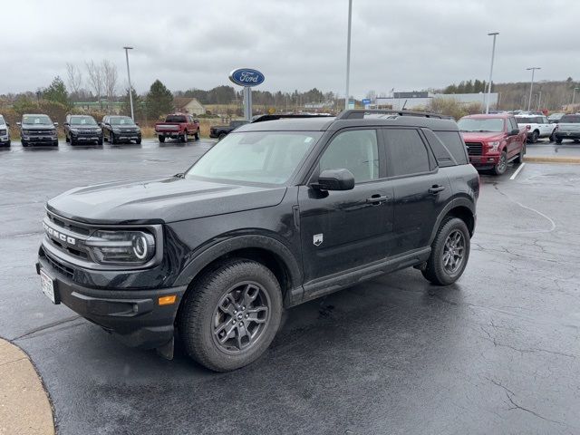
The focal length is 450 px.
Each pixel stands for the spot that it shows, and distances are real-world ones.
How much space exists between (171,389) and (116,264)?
960mm

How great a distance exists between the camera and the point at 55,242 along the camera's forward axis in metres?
3.46

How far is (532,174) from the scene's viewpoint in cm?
1530

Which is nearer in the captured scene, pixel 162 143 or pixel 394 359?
pixel 394 359

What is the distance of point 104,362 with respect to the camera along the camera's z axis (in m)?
3.46

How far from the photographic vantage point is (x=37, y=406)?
2.91 metres

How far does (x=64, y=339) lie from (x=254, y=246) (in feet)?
6.18

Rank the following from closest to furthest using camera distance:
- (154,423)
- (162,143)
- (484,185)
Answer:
(154,423) < (484,185) < (162,143)

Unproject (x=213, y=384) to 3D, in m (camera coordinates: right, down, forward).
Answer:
(-0.54, 1.19, 3.21)

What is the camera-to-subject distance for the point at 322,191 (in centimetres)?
373

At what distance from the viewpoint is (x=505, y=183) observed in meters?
13.4

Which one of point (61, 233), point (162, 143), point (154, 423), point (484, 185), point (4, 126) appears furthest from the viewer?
point (162, 143)

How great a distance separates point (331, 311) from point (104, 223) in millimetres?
2410

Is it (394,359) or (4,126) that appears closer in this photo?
(394,359)

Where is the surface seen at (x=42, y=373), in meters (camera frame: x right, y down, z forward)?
(-1.81, 1.14, 3.30)

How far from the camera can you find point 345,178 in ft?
11.6

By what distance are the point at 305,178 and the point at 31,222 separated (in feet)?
20.5

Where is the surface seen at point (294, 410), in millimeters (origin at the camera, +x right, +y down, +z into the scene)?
(26, 1246, 2928)

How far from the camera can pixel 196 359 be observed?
324 cm

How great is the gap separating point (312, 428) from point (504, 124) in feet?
50.3

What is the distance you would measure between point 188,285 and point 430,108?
58.8m

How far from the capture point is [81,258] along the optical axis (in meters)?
3.11
